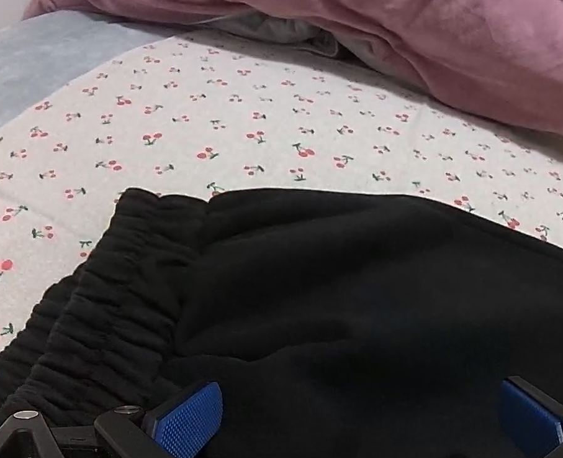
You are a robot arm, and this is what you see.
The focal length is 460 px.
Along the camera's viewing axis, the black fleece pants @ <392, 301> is 19 centimetres out.
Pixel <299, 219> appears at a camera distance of 22 centimetres.
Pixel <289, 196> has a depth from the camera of 22 centimetres.
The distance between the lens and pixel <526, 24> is 37 centimetres.
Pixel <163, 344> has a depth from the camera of 16 centimetres.
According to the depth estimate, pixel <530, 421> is 10 centimetres from the camera.
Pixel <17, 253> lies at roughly 21 centimetres from the camera.
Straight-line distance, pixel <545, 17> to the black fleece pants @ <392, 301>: 36 centimetres.
